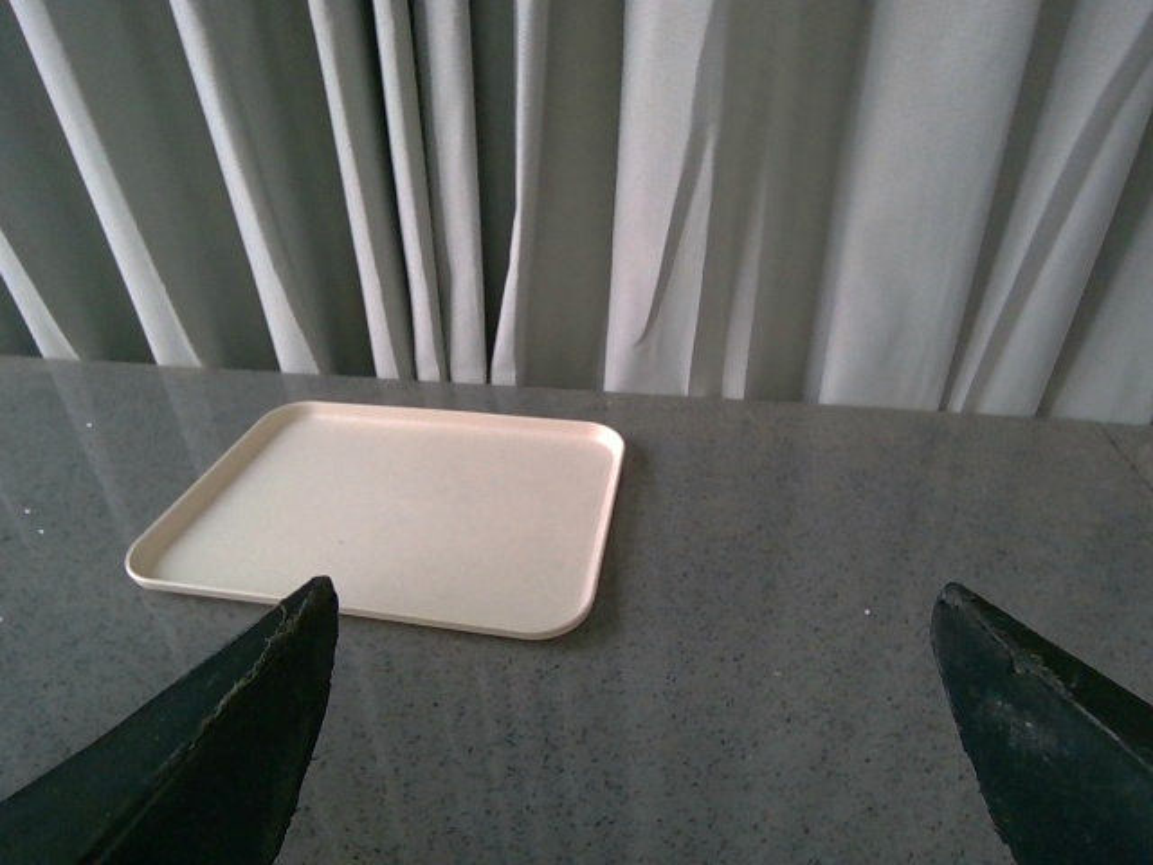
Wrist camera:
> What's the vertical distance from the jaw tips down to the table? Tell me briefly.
The tool tip's height over the table is 238 mm.
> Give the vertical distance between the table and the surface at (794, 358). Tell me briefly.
Measured up from the table, the surface at (794, 358) is at 39 mm.
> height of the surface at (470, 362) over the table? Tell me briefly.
Relative to the table, the height of the surface at (470, 362) is 24 mm.
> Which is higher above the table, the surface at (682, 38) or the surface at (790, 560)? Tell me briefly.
Of the surface at (682, 38) and the surface at (790, 560), the surface at (682, 38) is higher.
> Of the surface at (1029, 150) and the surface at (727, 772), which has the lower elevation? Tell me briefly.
Of the surface at (1029, 150) and the surface at (727, 772), the surface at (727, 772) is lower.
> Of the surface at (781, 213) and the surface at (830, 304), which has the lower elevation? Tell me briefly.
Of the surface at (781, 213) and the surface at (830, 304), the surface at (830, 304) is lower.
